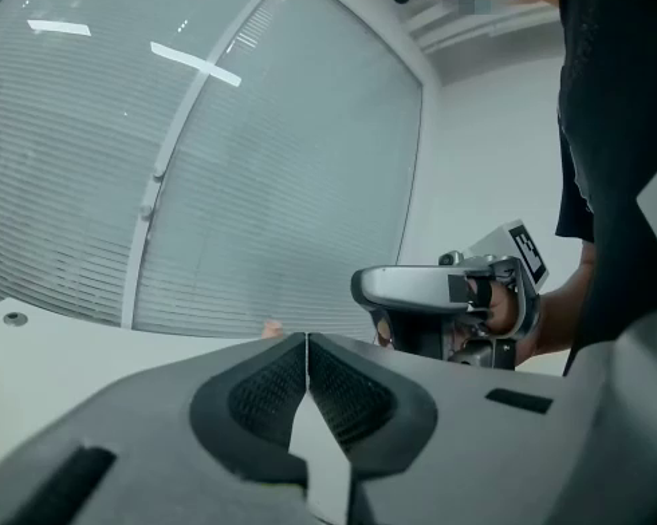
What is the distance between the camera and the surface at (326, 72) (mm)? 614 mm.
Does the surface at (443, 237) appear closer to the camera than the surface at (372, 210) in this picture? No.
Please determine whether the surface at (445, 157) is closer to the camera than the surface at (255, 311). No.
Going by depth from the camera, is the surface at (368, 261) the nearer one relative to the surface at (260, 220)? No.
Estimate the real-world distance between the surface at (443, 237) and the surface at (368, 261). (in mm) 532 mm.
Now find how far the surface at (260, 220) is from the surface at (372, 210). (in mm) 515 mm.
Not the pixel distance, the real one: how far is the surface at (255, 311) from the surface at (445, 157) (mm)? 1410 mm.
